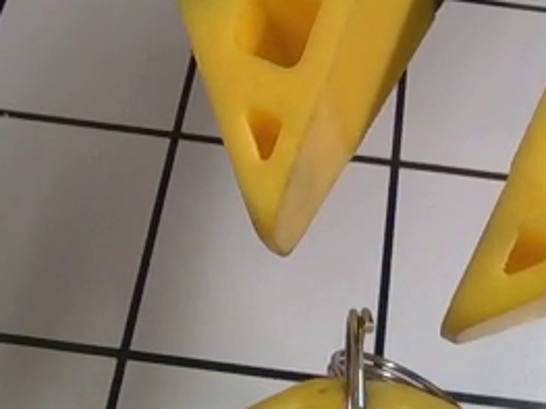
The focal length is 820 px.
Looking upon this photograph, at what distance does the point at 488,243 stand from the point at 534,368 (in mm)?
253

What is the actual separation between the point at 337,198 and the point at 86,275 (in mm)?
110

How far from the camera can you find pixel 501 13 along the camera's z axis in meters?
0.404

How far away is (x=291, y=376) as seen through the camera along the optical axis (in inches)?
13.00

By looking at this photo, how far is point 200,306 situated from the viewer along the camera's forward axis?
0.342m

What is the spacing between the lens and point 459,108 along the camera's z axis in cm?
38.1

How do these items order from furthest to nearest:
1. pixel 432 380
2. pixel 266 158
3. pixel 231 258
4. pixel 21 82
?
pixel 21 82 > pixel 231 258 > pixel 432 380 > pixel 266 158

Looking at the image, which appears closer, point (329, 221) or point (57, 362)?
point (57, 362)

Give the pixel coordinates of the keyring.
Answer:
(360, 356)

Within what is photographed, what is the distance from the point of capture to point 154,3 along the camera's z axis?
16.02 inches

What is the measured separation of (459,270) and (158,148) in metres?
0.143

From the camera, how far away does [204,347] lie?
336 millimetres

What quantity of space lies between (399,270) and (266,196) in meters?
0.249

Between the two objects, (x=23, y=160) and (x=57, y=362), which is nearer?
(x=57, y=362)

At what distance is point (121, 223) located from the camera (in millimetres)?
358

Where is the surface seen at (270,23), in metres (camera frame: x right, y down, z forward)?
(0.000, -0.026, 0.115)

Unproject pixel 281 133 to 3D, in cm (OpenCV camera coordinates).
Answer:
(0.1, -0.9, 10.6)

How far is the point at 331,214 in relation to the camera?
359mm
